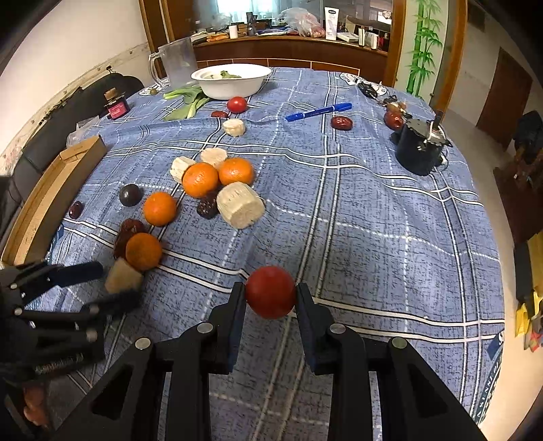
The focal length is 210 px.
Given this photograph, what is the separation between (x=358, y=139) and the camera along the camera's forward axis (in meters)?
0.240

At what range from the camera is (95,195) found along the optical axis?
0.733 feet

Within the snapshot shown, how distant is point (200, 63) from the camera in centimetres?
83.2

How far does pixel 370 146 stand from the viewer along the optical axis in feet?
0.743

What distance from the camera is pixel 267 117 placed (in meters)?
0.263

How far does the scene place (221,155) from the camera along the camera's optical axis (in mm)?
205

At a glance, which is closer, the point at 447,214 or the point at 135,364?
the point at 135,364

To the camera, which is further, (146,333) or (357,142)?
(357,142)

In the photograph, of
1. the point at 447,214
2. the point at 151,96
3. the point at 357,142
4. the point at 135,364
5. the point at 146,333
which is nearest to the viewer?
the point at 135,364

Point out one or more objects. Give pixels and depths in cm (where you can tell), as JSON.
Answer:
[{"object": "pen", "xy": [317, 112], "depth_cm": 28.1}, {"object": "cardboard tray", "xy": [51, 200]}, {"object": "tomato", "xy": [270, 291], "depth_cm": 10.6}, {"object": "counter", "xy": [373, 210], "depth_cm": 17.5}, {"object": "bowl", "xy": [231, 80], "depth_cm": 27.0}, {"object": "jug", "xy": [178, 63]}]

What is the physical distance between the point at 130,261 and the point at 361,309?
183 mm

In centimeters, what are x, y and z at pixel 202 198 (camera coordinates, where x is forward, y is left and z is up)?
(19.1, 6.4, 3.4)

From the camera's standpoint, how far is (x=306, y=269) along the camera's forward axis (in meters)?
0.155

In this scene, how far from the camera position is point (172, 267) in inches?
6.34

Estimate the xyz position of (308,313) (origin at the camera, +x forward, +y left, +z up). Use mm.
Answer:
(87, -18, -35)

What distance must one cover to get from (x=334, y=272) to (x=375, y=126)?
0.256 m

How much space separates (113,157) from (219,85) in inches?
8.76

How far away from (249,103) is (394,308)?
1.172 feet
